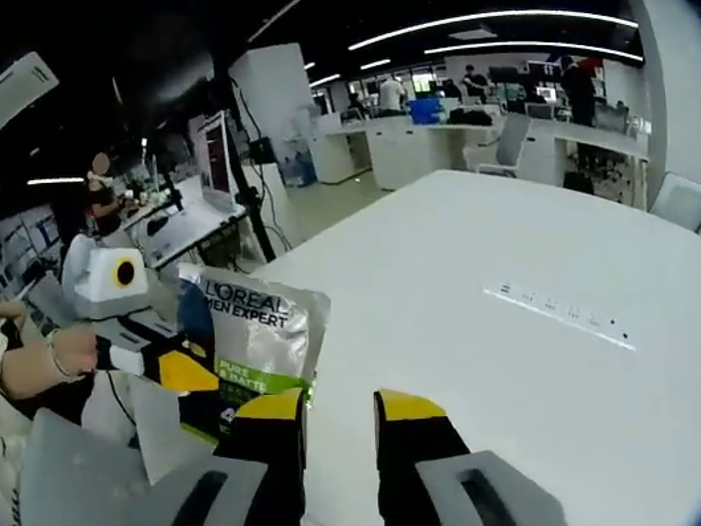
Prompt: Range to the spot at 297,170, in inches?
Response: 148.5 in

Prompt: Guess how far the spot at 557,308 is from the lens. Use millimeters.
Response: 344 mm

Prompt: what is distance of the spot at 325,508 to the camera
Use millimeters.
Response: 199 mm

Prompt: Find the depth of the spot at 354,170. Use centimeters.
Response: 368.1 cm

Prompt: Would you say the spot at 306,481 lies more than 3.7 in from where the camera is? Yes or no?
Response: yes

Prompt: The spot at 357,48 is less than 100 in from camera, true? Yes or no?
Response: no

